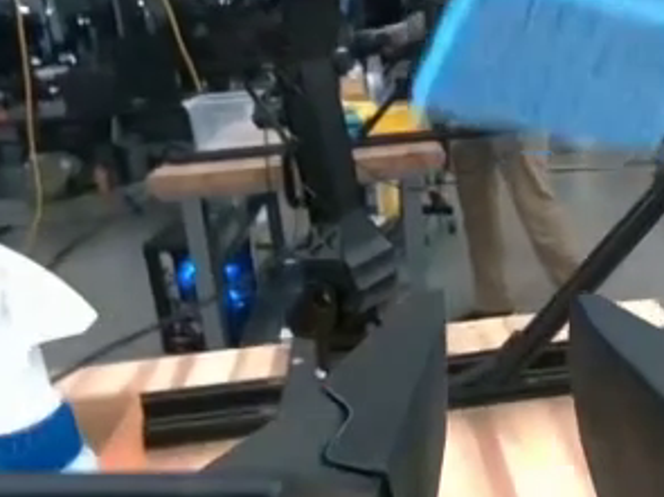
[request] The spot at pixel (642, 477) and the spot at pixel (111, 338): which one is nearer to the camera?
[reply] the spot at pixel (642, 477)
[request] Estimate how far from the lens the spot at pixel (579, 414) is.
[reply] 9.6cm
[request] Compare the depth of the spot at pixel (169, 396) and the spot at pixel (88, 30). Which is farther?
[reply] the spot at pixel (88, 30)
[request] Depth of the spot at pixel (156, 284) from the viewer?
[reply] 263.1cm
